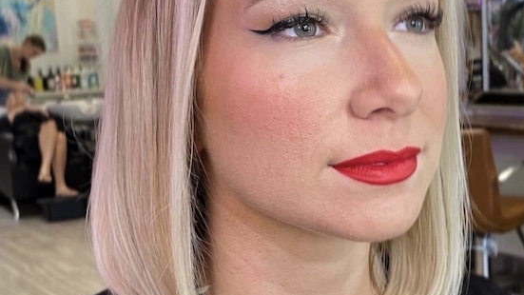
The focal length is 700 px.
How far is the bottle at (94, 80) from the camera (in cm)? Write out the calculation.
Edges: (92, 69), (93, 88)
Physical span ~ 18.2 cm
Span in the image = sqrt((93 - 92)**2 + (88 - 69)**2) = 19 px
Depth = focal length * physical span / span in the image = 700 * 18.2 / 19 = 670.5 cm
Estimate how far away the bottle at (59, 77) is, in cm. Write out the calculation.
Edges: (58, 67), (59, 91)
Physical span ~ 22.9 cm
Span in the image = sqrt((59 - 58)**2 + (91 - 67)**2) = 24 px
Depth = focal length * physical span / span in the image = 700 * 22.9 / 24 = 667.9 cm
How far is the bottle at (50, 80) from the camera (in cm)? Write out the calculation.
Edges: (50, 66), (51, 90)
Physical span ~ 22.8 cm
Span in the image = sqrt((51 - 50)**2 + (90 - 66)**2) = 24 px
Depth = focal length * physical span / span in the image = 700 * 22.8 / 24 = 665.0 cm
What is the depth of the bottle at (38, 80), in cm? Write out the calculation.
Edges: (38, 69), (40, 91)
Physical span ~ 21.4 cm
Span in the image = sqrt((40 - 38)**2 + (91 - 69)**2) = 22 px
Depth = focal length * physical span / span in the image = 700 * 21.4 / 22 = 680.9 cm
